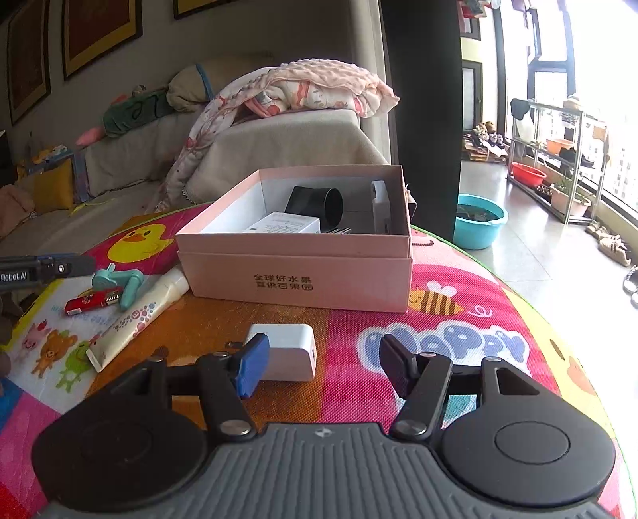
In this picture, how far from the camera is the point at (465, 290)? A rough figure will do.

10in

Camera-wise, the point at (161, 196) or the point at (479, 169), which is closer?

the point at (161, 196)

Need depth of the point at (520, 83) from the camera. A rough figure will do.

82in

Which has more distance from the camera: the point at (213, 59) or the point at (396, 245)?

the point at (213, 59)

